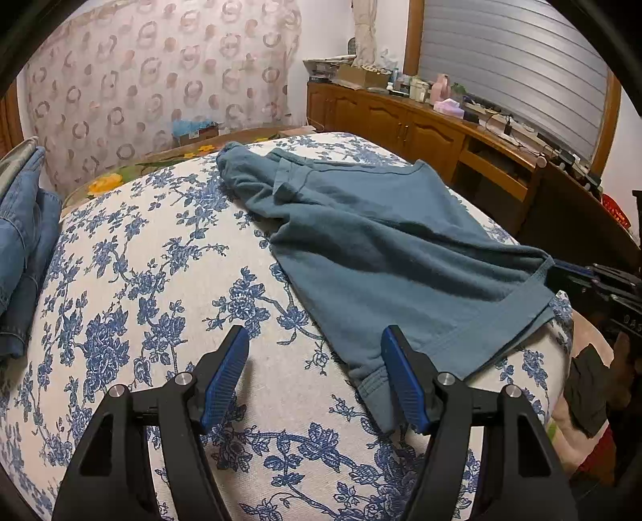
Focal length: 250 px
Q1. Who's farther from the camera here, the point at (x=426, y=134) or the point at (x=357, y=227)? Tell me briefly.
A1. It would be the point at (x=426, y=134).

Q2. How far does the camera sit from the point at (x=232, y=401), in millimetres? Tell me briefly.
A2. Roughly 110 mm.

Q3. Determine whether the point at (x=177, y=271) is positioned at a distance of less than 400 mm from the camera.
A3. Yes

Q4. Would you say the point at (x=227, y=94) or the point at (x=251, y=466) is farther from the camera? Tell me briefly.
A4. Probably the point at (x=227, y=94).

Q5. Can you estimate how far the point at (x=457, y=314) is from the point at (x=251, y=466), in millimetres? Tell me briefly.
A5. Around 151 mm, point to point.

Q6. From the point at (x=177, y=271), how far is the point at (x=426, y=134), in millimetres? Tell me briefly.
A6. My estimate is 1368 mm.

